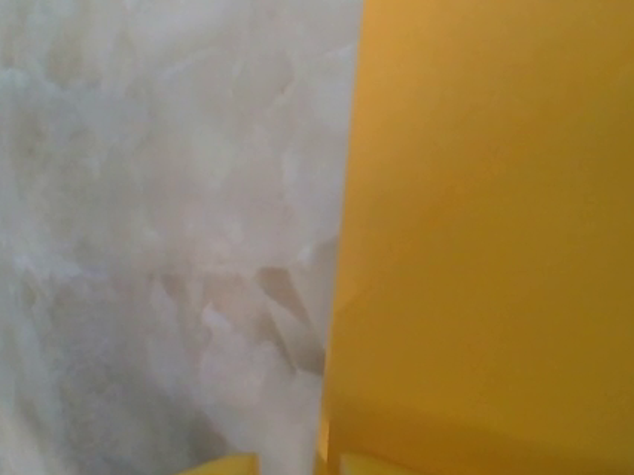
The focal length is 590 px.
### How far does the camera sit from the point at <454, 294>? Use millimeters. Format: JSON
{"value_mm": 82}

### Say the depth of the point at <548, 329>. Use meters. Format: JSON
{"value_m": 0.075}

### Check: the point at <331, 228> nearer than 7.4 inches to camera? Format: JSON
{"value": true}

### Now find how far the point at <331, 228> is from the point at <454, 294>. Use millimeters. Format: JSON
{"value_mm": 27}

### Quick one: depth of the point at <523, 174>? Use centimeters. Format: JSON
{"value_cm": 7.5}

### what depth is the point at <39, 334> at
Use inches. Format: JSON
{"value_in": 7.9}

